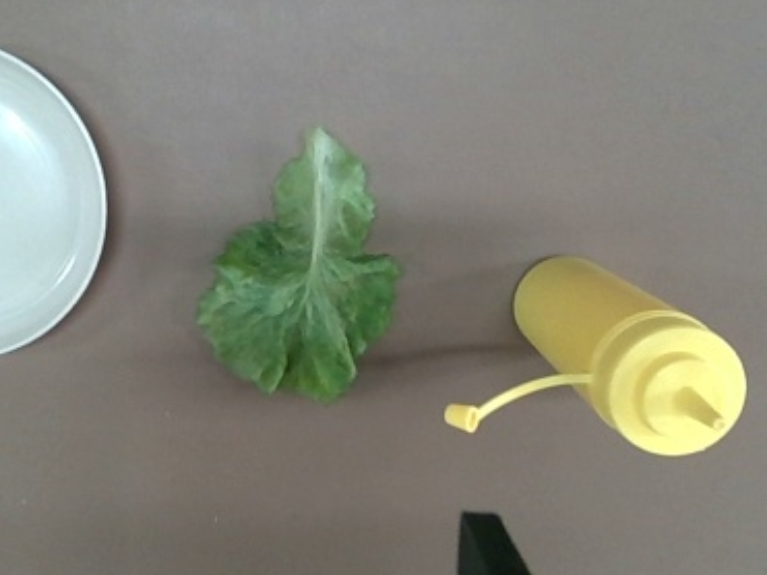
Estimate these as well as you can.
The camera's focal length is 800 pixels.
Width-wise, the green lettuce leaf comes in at 111 mm.
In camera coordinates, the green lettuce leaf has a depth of 499 mm.
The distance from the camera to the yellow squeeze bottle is 347 mm.
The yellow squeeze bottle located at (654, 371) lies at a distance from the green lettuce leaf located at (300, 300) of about 215 mm.
